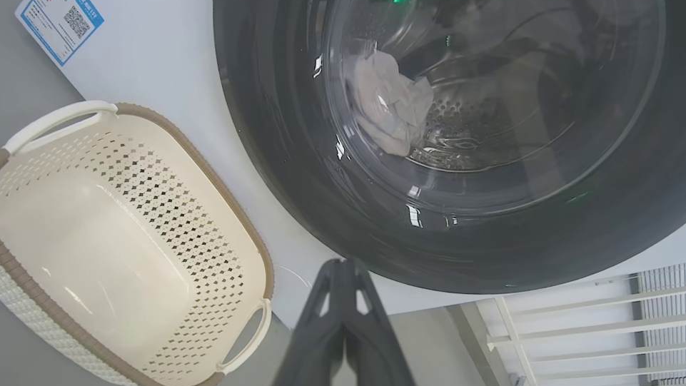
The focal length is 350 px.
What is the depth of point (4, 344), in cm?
30.5
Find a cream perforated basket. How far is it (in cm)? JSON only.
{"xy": [113, 247], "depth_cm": 42.2}
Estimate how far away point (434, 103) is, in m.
0.389
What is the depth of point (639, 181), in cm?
30.0
